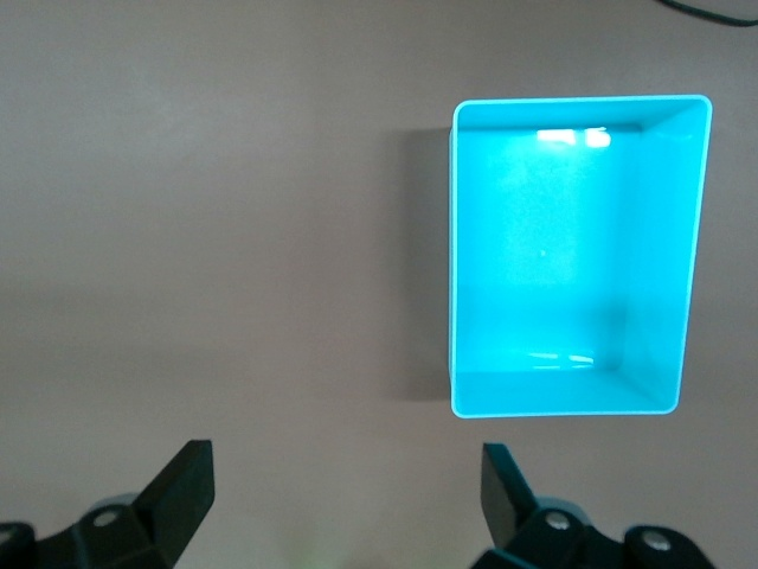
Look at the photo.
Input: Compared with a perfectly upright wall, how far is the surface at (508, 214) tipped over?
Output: 90 degrees
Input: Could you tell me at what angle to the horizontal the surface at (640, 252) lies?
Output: 85 degrees
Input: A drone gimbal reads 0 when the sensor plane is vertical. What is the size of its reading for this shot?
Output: 79 degrees
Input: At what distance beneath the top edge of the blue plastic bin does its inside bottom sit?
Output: 10.0 centimeters
